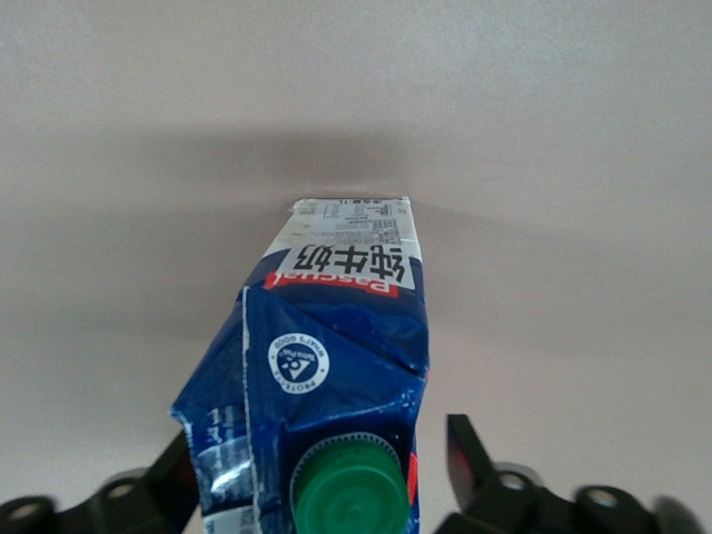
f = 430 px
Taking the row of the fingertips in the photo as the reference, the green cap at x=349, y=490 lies below it.
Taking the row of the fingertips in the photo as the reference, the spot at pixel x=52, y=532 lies below it.
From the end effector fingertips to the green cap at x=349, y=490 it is 0.062 meters.
